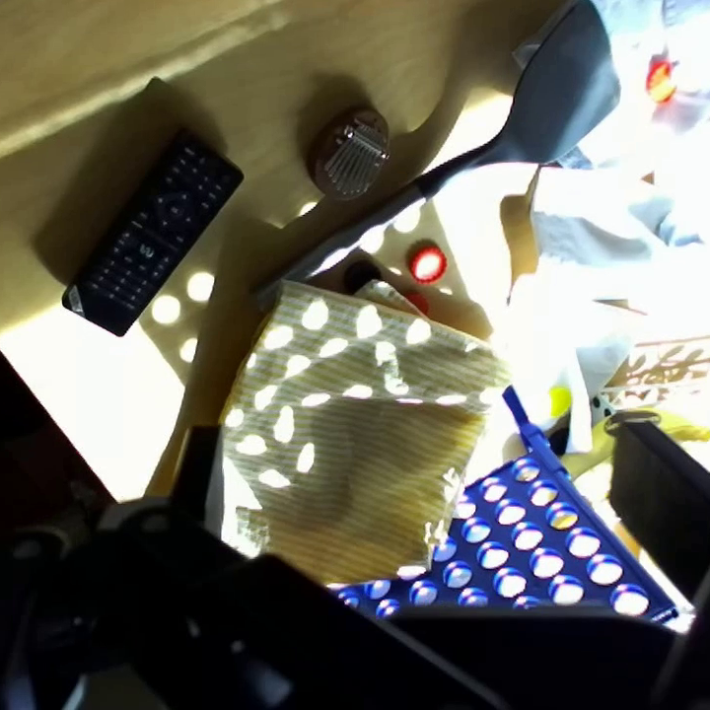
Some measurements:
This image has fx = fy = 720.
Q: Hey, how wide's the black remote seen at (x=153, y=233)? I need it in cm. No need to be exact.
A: about 6cm
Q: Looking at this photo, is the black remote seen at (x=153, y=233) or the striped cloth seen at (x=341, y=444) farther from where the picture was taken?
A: the striped cloth
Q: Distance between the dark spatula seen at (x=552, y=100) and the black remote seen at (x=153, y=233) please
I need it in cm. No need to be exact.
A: about 30cm
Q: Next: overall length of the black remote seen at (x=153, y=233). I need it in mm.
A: about 158mm
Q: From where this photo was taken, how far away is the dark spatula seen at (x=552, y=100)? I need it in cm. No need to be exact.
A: about 51cm
